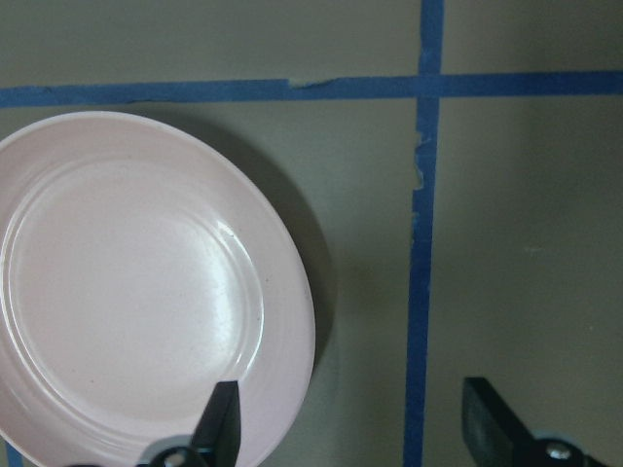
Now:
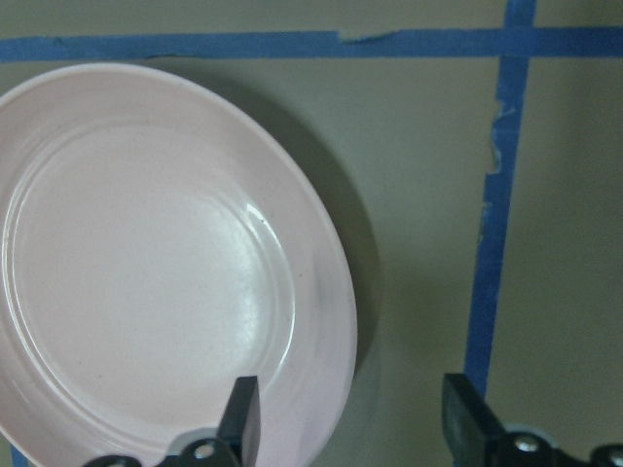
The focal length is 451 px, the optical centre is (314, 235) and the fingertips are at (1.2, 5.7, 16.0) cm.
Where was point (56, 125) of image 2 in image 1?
[49, 161]
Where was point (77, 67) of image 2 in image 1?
[68, 115]
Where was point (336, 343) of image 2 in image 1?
[299, 335]
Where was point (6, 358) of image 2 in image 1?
[5, 370]
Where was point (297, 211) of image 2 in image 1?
[261, 226]
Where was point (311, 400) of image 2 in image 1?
[280, 386]
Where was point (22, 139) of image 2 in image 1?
[19, 175]
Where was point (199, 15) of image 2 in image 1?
[171, 67]
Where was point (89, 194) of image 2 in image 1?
[78, 219]
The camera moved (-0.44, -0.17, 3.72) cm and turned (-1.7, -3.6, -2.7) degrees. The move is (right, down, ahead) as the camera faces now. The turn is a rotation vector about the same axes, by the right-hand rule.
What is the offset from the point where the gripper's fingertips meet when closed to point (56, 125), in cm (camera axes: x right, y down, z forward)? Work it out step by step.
Same point in image 1: (49, 161)
Lens distortion: small
Corrected for the turn = (49, 161) rotated by (1.7, 3.6, 2.7) degrees = (88, 138)
Shift in x = 88 - 56 = 32 px
Pixels from centre = 88 - 314 = -226 px
Depth = (focal length * move right - pixels from centre * move ahead) / shift = (451 * (-0.44) - (-226) * 3.72) / 32 = (-198.44 - (-840.72)) / 32 = 642.28 / 32 = 20.1 cm
Right of the camera = (x - centre x) * depth / focal length = (56 - 314) * 20.1 / 451 = -11.5 cm
Down from the camera = (y - centre y) * depth / focal length = (125 - 235) * 20.1 / 451 = -4.9 cm
Offset = (right, down, depth) - fingertips = (-11.5, -4.9, 20.1) - (1.2, 5.7, 16.0) = (-12.7, -10.6, 4.1) cm
Between the fingers? no
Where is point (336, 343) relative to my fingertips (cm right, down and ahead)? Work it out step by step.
Same point in image 1: (299, 335)
Lens distortion: small
Corrected for the turn = (299, 335) rotated by (1.7, 3.6, 2.7) degrees = (323, 321)
Shift in y = 321 - 343 = -22 px
Pixels from centre = 321 - 235 = 86 px
Depth = (focal length * move down - pixels from centre * move ahead) / shift = (451 * (-0.17) - 86 * 3.72) / (-22) = (-76.67 - 319.92) / (-22) = -396.59 / (-22) = 18.0 cm
Right of the camera = (x - centre x) * depth / focal length = (336 - 314) * 18.0 / 451 = 0.9 cm
Down from the camera = (y - centre y) * depth / focal length = (343 - 235) * 18.0 / 451 = 4.3 cm
Offset = (right, down, depth) - fingertips = (0.9, 4.3, 18.0) - (1.2, 5.7, 16.0) = (-0.3, -1.4, 2.0) cm
Between the fingers? no
